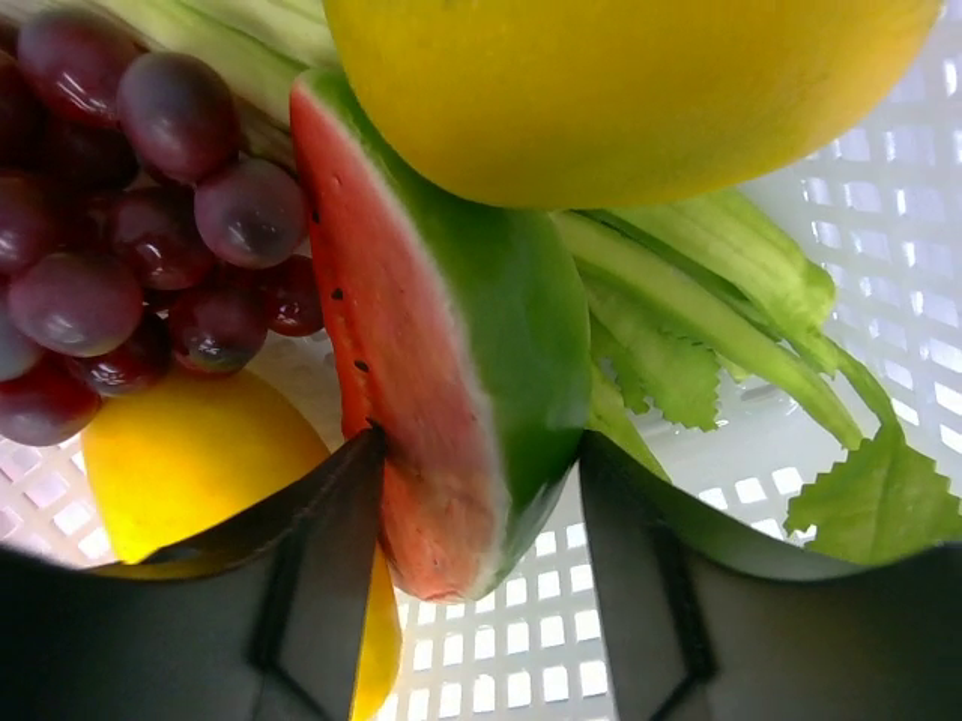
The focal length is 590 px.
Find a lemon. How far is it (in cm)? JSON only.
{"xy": [535, 104], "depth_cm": 6.7}
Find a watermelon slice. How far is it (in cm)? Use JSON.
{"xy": [456, 308], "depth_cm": 10.1}
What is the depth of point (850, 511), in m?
0.14
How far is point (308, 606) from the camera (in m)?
0.09
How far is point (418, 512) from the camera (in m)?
0.14
